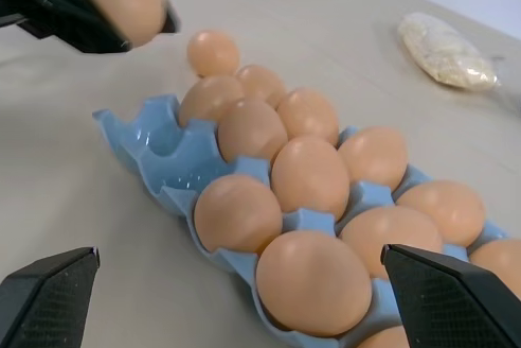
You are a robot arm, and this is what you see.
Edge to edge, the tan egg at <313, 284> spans 1.8 inches.
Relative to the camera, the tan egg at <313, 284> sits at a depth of 6.4 inches.
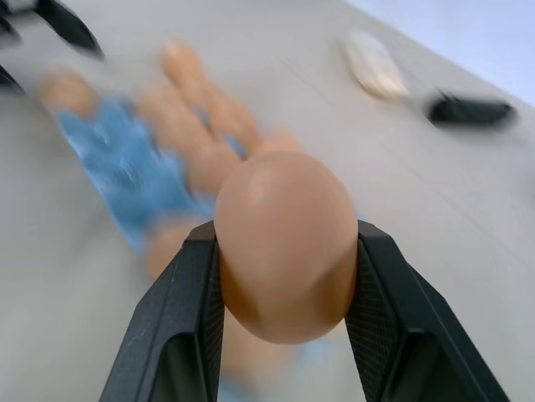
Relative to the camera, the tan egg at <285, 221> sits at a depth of 2.8 inches.
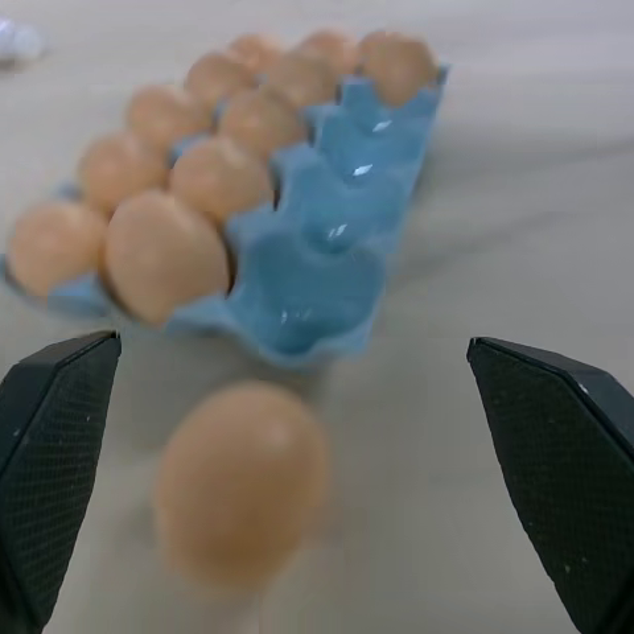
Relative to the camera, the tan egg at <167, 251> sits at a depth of 6.9 inches.
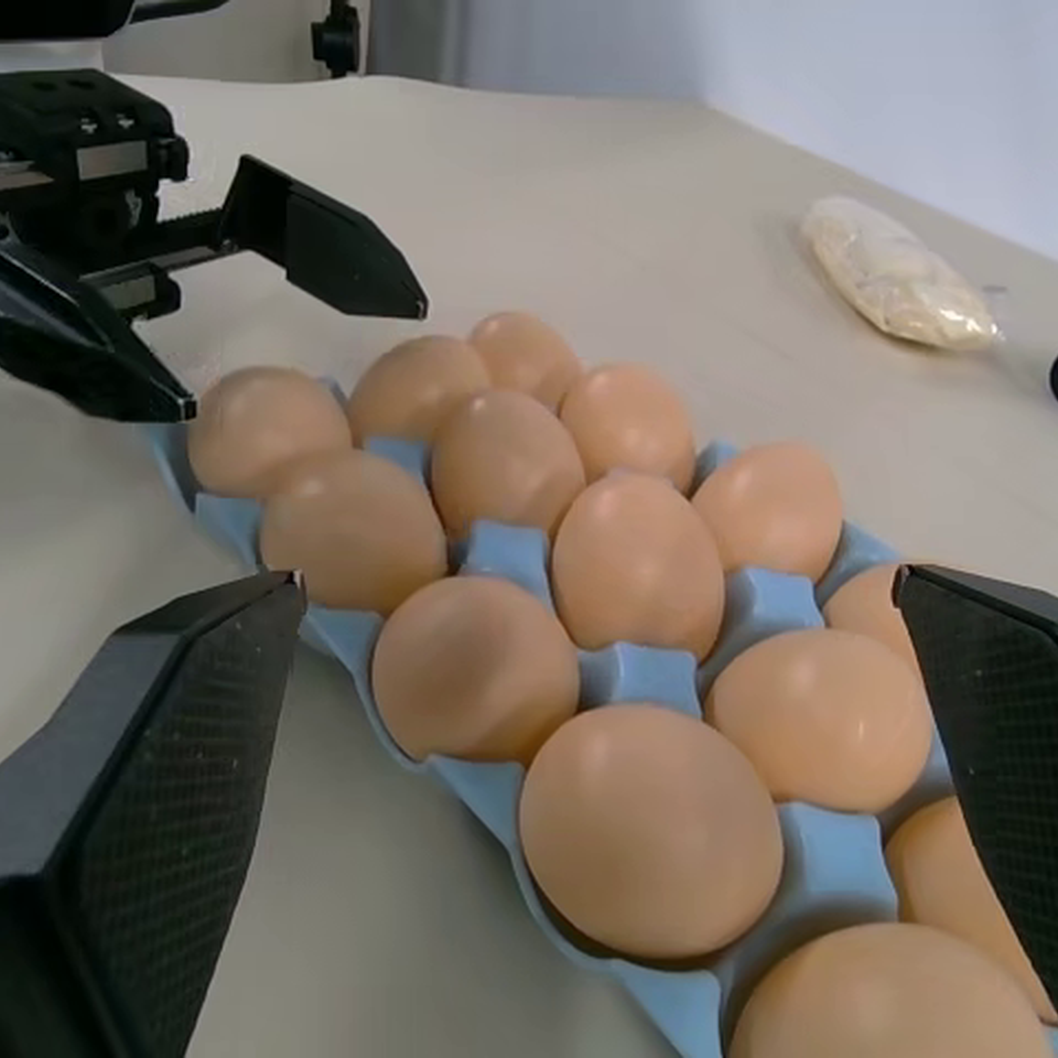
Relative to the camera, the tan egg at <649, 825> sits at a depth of 5.7 inches.
